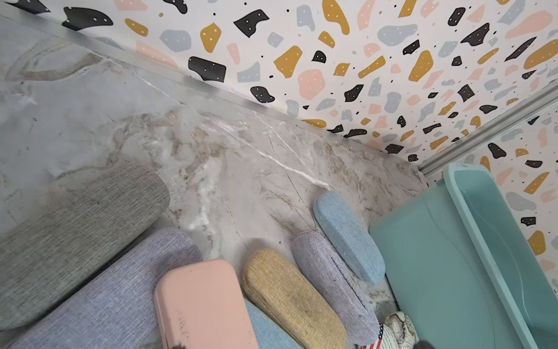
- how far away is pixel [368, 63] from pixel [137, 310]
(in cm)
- Estimated: 46.4 cm.
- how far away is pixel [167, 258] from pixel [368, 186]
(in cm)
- Estimated: 42.3 cm.
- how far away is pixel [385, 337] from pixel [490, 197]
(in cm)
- Estimated: 33.4 cm.
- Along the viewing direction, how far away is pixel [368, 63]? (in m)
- Maybe 0.474 m.
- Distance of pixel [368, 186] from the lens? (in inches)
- Approximately 21.8 in.
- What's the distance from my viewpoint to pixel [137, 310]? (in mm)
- Close to 223 mm.
